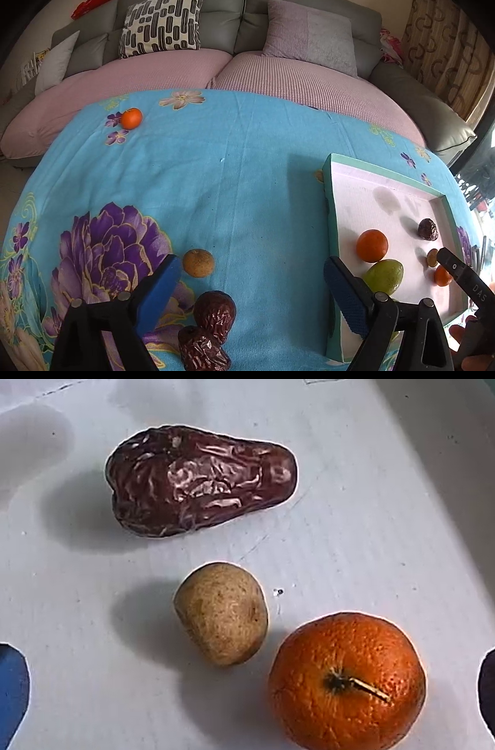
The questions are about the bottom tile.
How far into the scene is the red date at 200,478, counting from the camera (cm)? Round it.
15 cm.
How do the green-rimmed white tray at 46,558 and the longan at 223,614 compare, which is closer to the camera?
The longan.
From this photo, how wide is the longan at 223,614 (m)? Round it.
0.02 m.
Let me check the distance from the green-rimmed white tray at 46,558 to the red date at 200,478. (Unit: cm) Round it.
7 cm.
